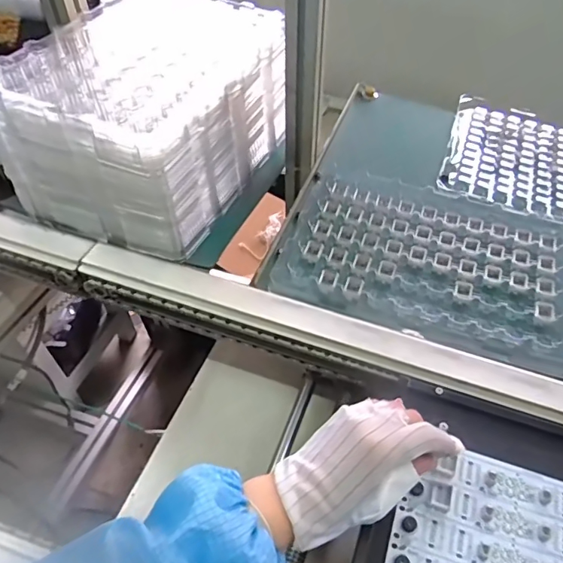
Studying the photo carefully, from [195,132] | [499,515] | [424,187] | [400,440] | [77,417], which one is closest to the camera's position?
[400,440]

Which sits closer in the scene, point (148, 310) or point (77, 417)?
point (148, 310)

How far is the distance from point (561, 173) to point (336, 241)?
0.365m

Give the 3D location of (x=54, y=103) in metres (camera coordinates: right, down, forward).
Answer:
(-0.225, -0.178, 0.501)

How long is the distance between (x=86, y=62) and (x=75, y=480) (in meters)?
0.885

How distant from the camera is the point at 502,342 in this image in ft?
1.568

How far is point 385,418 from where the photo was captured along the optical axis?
346 millimetres

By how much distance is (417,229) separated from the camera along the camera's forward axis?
57.1 cm

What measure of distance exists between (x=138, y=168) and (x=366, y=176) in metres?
0.292

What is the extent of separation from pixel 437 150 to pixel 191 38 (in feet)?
1.196

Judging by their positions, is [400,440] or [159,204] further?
[159,204]

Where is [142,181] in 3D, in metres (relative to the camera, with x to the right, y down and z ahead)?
(-0.139, -0.102, 0.499)

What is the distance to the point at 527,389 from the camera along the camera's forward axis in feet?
1.475

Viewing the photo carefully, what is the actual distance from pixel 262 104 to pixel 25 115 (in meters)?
0.288

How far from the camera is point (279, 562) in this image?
1.043ft

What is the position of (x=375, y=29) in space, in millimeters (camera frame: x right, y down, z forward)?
(199, -526, 974)

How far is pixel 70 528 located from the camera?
3.442ft

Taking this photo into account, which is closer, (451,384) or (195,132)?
(451,384)

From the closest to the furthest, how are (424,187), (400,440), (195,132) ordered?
(400,440)
(195,132)
(424,187)

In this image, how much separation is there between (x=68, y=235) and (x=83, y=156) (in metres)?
0.131

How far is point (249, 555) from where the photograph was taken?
11.70 inches

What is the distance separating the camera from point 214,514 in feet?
0.973

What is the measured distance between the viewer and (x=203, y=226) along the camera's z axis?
23.27 inches
